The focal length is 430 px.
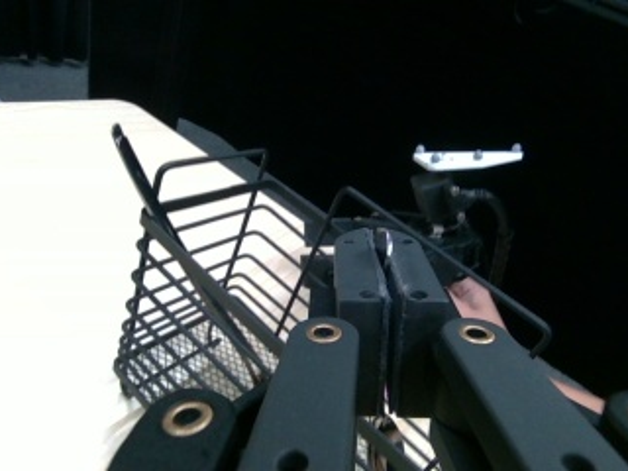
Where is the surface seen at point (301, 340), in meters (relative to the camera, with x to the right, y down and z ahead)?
(-0.002, 0.017, 0.069)

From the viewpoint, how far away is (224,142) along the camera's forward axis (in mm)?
1731

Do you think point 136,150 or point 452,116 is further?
point 452,116

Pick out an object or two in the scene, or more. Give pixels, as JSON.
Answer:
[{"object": "thin silver handle", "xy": [383, 238]}]

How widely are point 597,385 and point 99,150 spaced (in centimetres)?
126.4

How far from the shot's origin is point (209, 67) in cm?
161.8

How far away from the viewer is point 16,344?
0.25 m

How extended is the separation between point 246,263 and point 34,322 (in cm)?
16.1

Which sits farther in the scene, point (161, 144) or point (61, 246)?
point (161, 144)

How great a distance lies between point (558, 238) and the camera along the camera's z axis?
1.05 m

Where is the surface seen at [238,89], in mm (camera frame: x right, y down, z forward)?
(-273, -533, 1568)

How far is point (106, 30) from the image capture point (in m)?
1.34

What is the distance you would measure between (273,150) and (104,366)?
1.36 m

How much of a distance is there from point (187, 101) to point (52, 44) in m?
0.97

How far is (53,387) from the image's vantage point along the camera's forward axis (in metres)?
0.24

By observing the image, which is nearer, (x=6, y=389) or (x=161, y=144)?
(x=6, y=389)

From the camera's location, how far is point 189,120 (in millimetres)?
1774

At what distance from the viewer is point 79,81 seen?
2176 mm
